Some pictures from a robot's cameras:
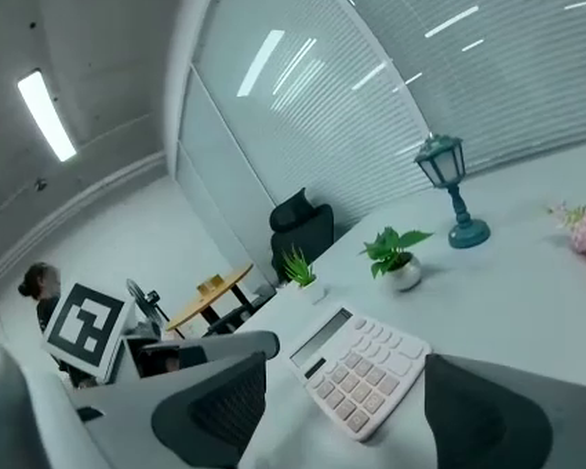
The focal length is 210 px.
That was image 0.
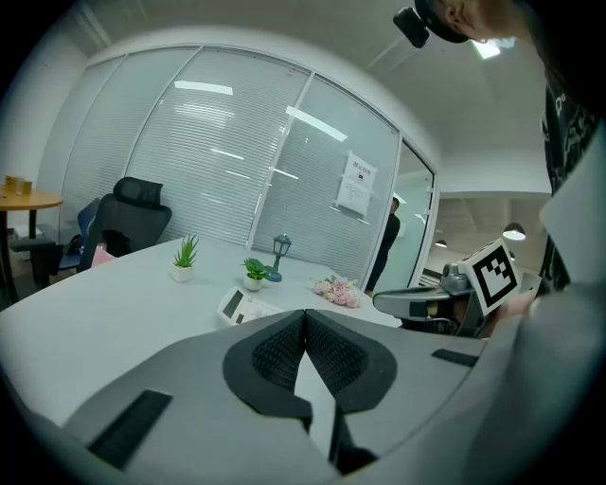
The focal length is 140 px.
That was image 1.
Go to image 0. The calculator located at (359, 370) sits 18.5 centimetres from the camera.
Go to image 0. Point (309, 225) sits 113.0 centimetres from the camera.
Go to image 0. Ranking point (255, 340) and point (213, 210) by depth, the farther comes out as point (213, 210).
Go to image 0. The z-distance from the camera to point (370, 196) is 93.1 centimetres.
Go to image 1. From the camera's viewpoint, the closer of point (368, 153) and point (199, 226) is point (199, 226).
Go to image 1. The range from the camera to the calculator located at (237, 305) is 28.3 centimetres.
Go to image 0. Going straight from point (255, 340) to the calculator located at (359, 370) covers 11.4 centimetres.
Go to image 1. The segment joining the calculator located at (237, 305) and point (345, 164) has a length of 126.6 centimetres.
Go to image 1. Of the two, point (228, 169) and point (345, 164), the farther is point (345, 164).
